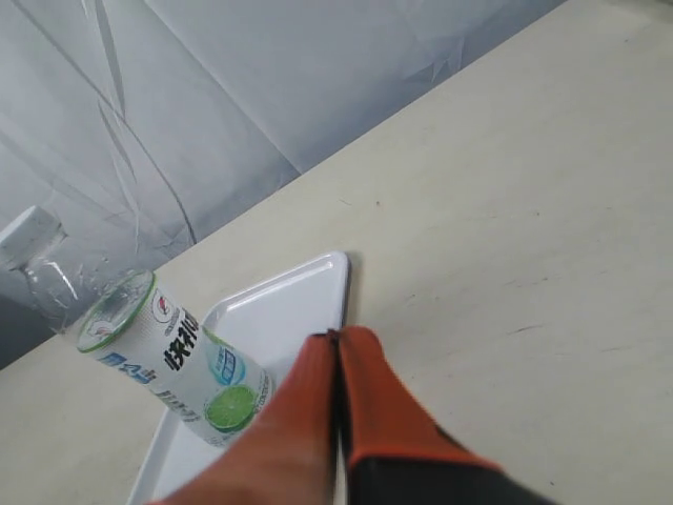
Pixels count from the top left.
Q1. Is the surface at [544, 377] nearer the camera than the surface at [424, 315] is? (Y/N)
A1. Y

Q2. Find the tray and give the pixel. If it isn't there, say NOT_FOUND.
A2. [299, 289]

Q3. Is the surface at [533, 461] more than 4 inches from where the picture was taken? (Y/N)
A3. Y

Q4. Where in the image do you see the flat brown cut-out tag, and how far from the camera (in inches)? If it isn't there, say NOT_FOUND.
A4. NOT_FOUND

